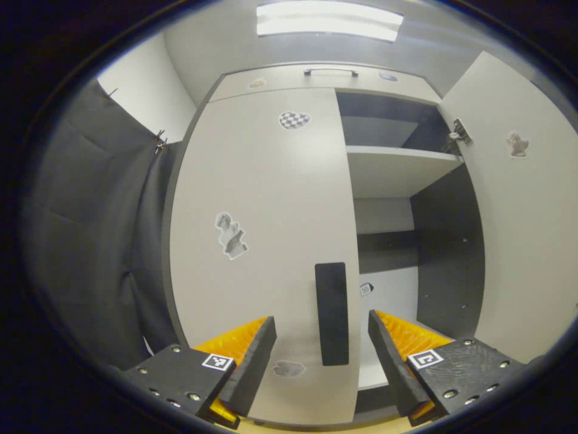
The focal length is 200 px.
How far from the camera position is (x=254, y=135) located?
0.279 metres

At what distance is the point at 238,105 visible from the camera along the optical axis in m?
0.311

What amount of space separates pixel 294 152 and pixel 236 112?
16.6 centimetres

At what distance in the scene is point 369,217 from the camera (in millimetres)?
460

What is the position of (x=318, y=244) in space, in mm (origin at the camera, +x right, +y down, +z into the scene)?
(34, 37, 224)

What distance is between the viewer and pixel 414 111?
298 mm

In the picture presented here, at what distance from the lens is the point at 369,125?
408mm

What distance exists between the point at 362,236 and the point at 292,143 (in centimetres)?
31.3

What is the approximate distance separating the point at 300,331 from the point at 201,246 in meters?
0.180

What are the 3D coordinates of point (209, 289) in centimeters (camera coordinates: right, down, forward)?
(-11.1, 10.8, 22.9)

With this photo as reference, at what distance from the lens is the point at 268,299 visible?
216mm

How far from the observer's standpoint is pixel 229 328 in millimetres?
213

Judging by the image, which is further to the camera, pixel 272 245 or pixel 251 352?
pixel 272 245

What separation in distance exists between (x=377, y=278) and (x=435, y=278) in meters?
0.155

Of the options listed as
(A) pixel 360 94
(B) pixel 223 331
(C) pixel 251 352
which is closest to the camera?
(C) pixel 251 352

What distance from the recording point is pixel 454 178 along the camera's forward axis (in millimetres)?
276

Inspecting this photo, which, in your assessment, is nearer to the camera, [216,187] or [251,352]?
[251,352]

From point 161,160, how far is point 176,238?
398mm

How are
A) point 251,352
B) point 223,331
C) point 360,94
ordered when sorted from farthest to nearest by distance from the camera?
1. point 360,94
2. point 223,331
3. point 251,352

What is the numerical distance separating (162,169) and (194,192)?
1.076 ft

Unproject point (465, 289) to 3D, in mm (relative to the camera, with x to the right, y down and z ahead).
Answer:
(345, 168, 237)

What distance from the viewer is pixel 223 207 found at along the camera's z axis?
0.830 ft

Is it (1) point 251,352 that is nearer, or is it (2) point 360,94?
(1) point 251,352
